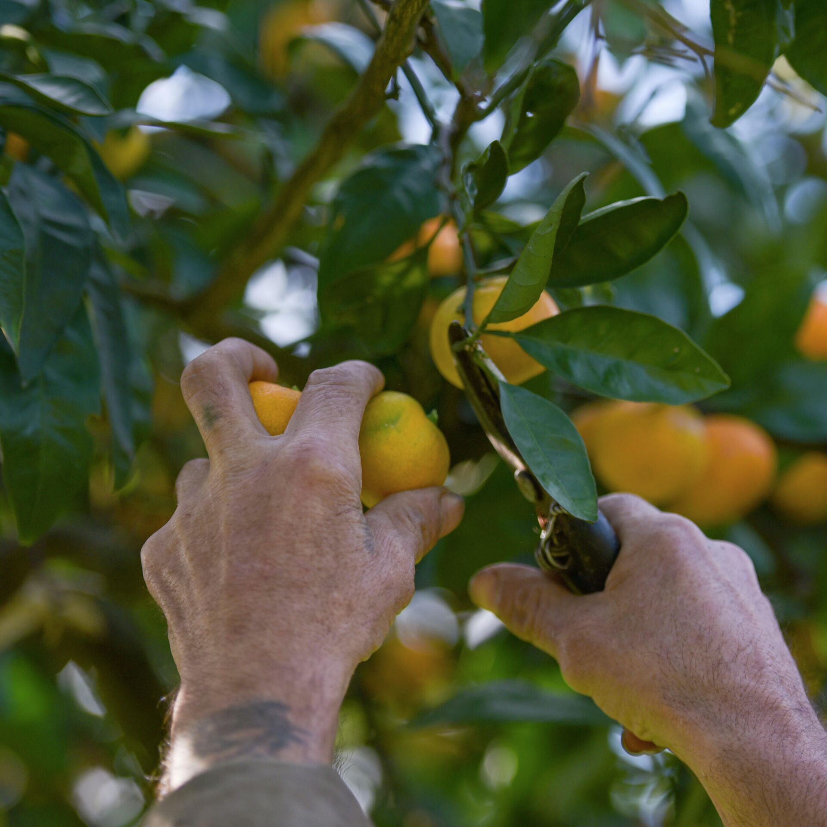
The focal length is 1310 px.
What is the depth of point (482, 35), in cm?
54.2
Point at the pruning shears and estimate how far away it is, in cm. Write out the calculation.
Position in the image: (555, 523)
Opposite edges: (448, 329), (599, 589)
Apparent size = √((599 − 448)² + (589 − 329)²) = 301 px
Physical size ≈ 11.8 cm
Distance = focal length × physical size ÷ apparent size = 1310 × 11.8 ÷ 301 = 51.4 cm
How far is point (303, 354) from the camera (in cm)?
66.2
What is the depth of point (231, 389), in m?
0.48
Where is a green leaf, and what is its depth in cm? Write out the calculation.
Position in the image: (623, 355)
Opposite edges: (492, 331), (729, 383)
Apparent size = √((729 − 492)² + (383 − 331)²) = 243 px
Physical size ≈ 9.3 cm
Distance = focal length × physical size ÷ apparent size = 1310 × 9.3 ÷ 243 = 50.1 cm
